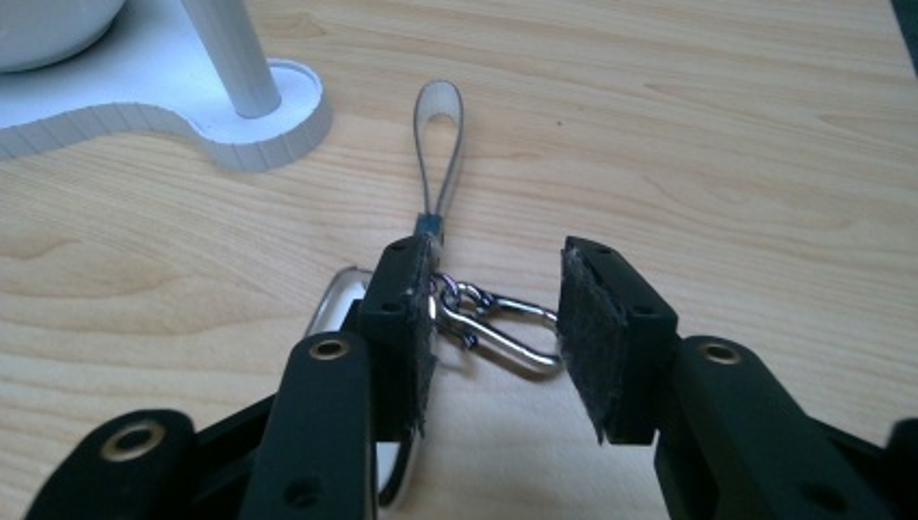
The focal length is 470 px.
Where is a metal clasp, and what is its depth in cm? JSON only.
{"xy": [460, 319], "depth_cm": 15.1}
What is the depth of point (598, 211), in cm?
18.4
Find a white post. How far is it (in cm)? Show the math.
Location: (215, 22)
Endpoints: (214, 62), (257, 41)
Size in the image = sqrt((257 - 214)^2 + (62 - 41)^2) = 48 px
Real size ≈ 1.8 cm
Distance = focal length * real size / size in the image = 470 * 1.8 / 48 = 17.6 cm
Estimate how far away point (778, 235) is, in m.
0.175
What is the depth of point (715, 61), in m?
0.235
